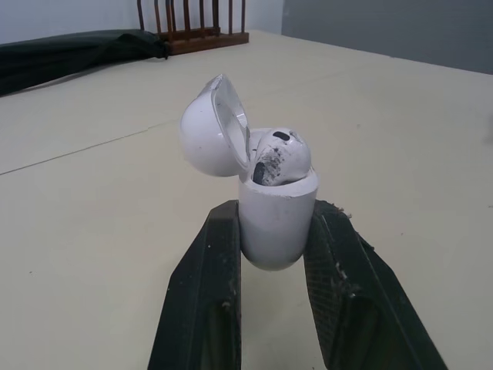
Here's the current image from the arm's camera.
Looking at the picture, what's the actual width of the earbud? Use cm. Format: JSON
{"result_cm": 1.4}
Camera-to-earbud range? Use cm. Format: JSON
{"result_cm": 7.1}
